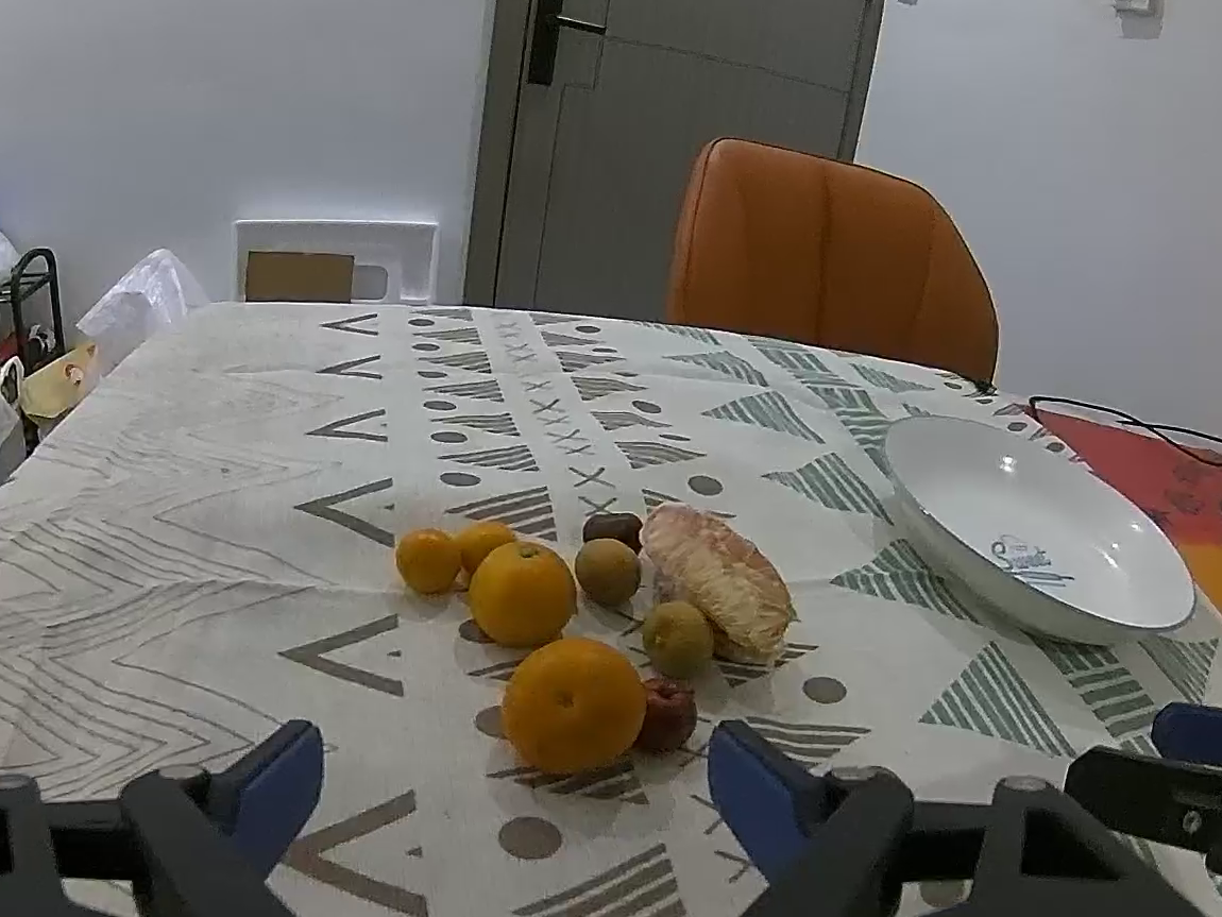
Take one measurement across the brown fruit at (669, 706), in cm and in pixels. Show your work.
Actual size ≈ 2.3 cm
Opposite edges: (661, 751), (674, 681)
Size in the image = √((674 − 661)² + (751 − 681)²) = 71 px
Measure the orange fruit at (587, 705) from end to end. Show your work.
Actual size ≈ 4.3 cm
Opposite edges: (503, 705), (646, 705)
Size in the image = 646 − 503 = 143 px
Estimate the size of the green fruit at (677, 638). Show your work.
Actual size ≈ 2.8 cm
Opposite edges: (660, 603), (695, 673)
Size in the image = √((695 − 660)² + (673 − 603)²) = 78 px
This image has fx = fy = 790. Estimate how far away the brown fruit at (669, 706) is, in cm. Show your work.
Distance from the camera = focal length × actual size ÷ size in the image = 790 × 2.3 ÷ 71 = 25.6 cm
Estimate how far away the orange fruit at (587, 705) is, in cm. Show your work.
Distance from the camera = focal length × actual size ÷ size in the image = 790 × 4.3 ÷ 143 = 23.8 cm
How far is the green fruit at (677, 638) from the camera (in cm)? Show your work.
Distance from the camera = focal length × actual size ÷ size in the image = 790 × 2.8 ÷ 78 = 28.4 cm
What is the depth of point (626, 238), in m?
1.718
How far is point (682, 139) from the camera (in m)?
1.597
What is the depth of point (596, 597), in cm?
31.2
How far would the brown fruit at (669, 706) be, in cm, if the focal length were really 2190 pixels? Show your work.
Distance from the camera = focal length × actual size ÷ size in the image = 2190 × 2.3 ÷ 71 = 70.9 cm
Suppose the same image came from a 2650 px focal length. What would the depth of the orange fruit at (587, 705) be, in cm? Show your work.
Distance from the camera = focal length × actual size ÷ size in the image = 2650 × 4.3 ÷ 143 = 79.7 cm
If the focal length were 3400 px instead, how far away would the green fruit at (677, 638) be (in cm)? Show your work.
Distance from the camera = focal length × actual size ÷ size in the image = 3400 × 2.8 ÷ 78 = 122.1 cm
